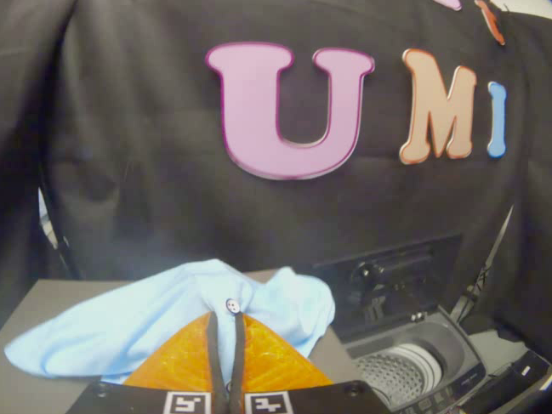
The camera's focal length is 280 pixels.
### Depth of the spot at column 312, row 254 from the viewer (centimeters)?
64.7 centimetres

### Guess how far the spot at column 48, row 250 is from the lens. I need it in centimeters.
36.2 centimetres

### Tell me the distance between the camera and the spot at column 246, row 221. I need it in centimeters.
57.0 centimetres

